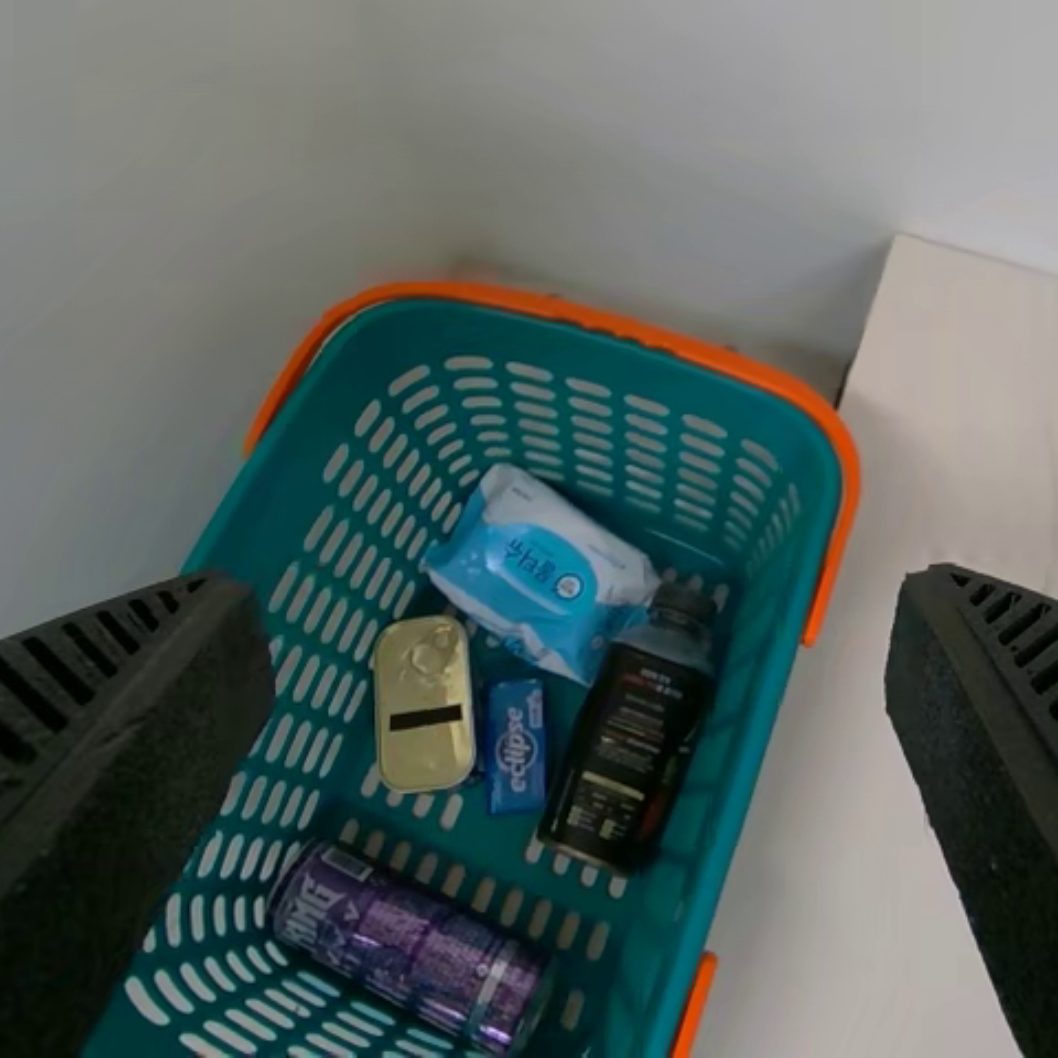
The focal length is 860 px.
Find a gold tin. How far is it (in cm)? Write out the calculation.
Position in the image: (424, 679)
Edge pixels: (418, 617), (428, 793)
Apparent span = √((428 − 418)² + (793 − 617)²) = 176 px
Actual span ≈ 10.2 cm
Depth = focal length × actual span / apparent span = 860 × 10.2 / 176 = 49.8 cm
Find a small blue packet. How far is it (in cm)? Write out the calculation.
Position in the image: (516, 750)
Edge pixels: (515, 679), (515, 812)
Apparent span = 812 − 679 = 133 px
Actual span ≈ 7.7 cm
Depth = focal length × actual span / apparent span = 860 × 7.7 / 133 = 49.8 cm
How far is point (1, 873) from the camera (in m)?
0.067
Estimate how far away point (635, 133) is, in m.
0.512
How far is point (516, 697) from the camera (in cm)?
52.4
